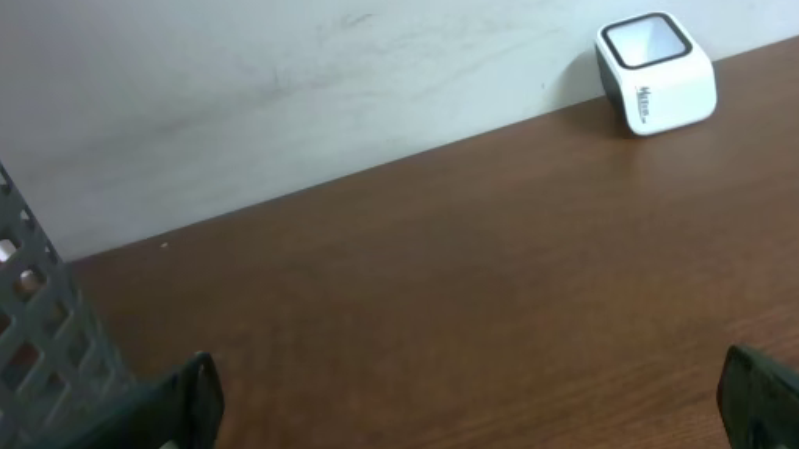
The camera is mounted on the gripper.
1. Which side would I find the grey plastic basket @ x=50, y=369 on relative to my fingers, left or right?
left
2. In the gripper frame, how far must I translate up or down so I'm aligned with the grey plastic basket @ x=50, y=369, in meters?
down: 0.118 meters
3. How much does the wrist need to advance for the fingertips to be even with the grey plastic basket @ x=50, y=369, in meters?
0.118 meters
